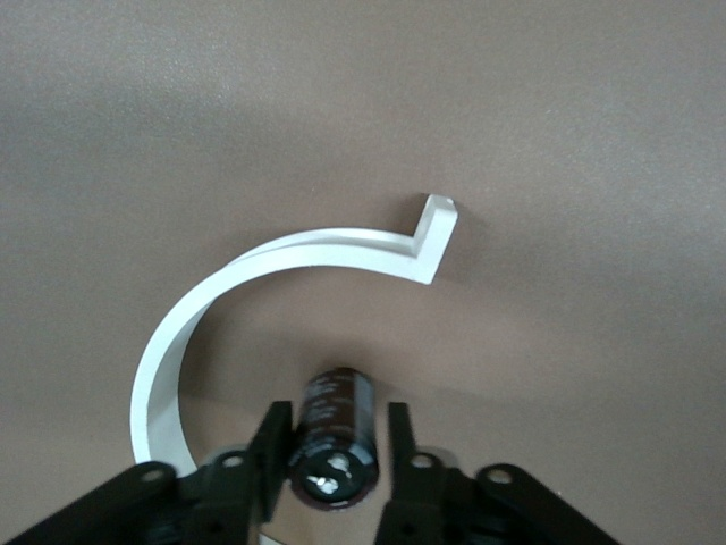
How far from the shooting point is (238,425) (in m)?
0.18

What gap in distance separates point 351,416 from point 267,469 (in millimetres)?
32

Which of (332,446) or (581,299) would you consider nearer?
(332,446)

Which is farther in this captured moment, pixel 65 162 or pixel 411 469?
pixel 65 162

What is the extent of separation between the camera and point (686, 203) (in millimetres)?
152

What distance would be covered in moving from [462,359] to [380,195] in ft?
0.23

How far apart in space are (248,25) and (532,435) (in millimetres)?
186

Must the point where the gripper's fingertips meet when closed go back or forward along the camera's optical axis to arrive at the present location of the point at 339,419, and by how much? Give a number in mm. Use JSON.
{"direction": "back", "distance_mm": 22}

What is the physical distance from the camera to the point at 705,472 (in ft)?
0.58

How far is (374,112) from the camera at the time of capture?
0.15m

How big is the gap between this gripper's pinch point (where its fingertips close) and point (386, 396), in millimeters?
27

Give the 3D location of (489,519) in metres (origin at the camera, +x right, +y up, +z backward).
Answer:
(0.029, -0.057, -0.104)

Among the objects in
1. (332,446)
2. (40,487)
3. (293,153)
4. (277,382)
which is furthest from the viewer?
(40,487)

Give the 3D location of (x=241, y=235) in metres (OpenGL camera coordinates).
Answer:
(-0.047, 0.016, -0.164)

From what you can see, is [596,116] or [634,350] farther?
[634,350]

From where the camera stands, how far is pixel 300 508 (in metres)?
0.20

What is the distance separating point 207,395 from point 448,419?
100mm

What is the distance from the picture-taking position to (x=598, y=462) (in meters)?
0.18

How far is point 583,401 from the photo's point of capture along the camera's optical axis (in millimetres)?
173

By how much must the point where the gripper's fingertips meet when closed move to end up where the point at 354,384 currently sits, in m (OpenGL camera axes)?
(0.006, 0.022, -0.001)

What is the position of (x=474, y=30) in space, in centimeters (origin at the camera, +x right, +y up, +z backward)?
(3.5, 8.0, -14.2)

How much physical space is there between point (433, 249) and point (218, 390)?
11.0cm

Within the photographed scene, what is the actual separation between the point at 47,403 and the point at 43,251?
68 millimetres

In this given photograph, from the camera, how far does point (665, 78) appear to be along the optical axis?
0.467ft

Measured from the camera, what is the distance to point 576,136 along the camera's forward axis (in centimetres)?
14.8

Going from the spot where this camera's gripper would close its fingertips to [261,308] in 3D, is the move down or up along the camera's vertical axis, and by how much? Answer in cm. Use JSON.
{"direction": "up", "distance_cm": 5.0}

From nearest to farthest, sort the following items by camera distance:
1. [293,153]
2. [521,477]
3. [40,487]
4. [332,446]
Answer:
1. [521,477]
2. [332,446]
3. [293,153]
4. [40,487]
